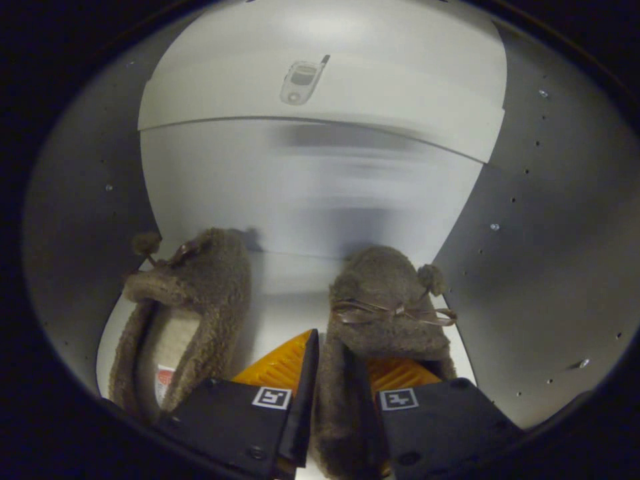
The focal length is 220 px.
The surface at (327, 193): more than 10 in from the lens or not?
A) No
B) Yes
A) No
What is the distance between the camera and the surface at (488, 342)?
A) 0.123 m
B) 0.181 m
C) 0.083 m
A) 0.123 m
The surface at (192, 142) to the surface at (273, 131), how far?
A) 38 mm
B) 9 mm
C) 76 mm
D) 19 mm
C) 76 mm
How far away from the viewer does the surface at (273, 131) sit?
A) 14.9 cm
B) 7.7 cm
A) 14.9 cm
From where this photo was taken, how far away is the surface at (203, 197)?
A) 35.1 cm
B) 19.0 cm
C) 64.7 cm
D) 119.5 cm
B) 19.0 cm
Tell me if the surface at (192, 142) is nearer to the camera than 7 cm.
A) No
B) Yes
A) No
